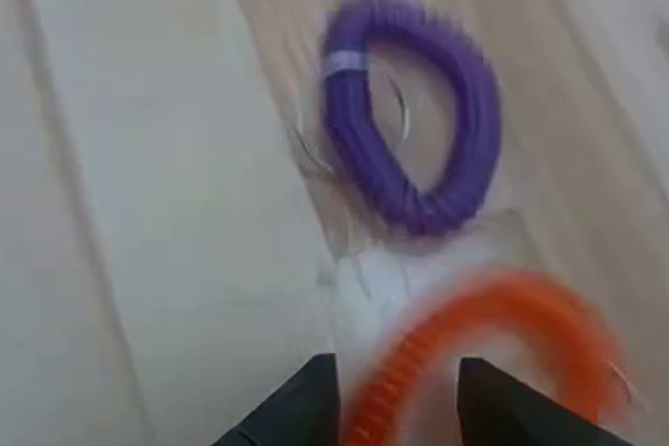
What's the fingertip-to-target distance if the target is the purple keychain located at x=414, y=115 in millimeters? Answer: ~57 mm
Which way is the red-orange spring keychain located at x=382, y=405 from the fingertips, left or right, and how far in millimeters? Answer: 3 mm left
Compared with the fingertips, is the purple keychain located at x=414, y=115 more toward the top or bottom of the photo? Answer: top
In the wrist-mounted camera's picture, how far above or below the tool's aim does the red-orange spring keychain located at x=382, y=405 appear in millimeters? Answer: 2 mm down
